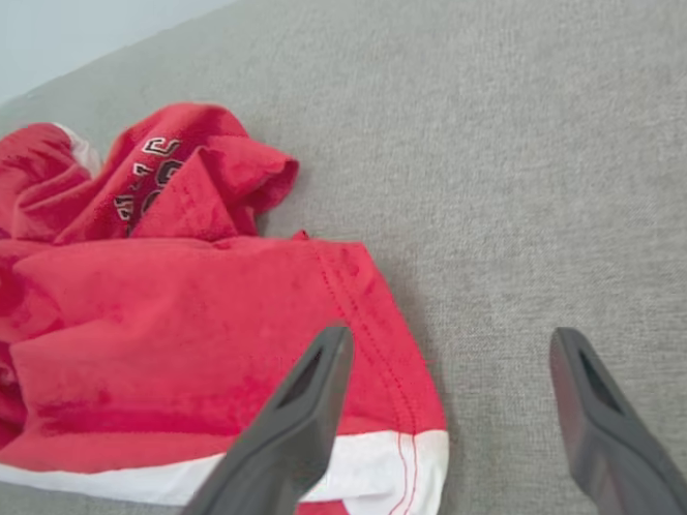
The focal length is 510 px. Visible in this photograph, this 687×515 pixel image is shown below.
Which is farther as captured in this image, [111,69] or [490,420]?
[111,69]

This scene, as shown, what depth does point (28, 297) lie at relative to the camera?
26.4cm

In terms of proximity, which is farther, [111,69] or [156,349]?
[111,69]

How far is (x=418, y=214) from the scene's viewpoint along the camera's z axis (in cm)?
22.6

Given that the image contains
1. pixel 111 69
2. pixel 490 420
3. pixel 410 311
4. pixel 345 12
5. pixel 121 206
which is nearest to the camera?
pixel 490 420

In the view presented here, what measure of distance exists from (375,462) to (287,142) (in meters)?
0.194

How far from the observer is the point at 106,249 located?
9.49 inches

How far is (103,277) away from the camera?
0.235 metres

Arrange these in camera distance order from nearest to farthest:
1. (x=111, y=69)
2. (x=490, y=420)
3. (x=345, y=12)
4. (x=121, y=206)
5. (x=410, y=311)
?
(x=490, y=420) → (x=410, y=311) → (x=121, y=206) → (x=345, y=12) → (x=111, y=69)

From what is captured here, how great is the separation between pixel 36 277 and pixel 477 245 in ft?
0.635

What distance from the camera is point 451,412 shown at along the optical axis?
174 mm

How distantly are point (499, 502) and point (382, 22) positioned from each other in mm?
280

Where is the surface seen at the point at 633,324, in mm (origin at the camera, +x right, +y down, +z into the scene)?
(94, 21, 151)

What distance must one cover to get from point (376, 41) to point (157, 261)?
0.599ft

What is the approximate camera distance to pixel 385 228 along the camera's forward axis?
0.232 m

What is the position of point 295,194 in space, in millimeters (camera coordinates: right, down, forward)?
(-23, -31, 277)

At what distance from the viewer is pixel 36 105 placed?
596mm

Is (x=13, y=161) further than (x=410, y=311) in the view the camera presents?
Yes

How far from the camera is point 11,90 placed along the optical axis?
1.048 metres

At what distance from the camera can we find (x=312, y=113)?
12.03 inches

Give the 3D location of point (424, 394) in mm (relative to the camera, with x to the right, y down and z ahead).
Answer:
(27, 47, 173)

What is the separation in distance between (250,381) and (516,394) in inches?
4.02

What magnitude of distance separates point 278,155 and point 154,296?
0.089 m
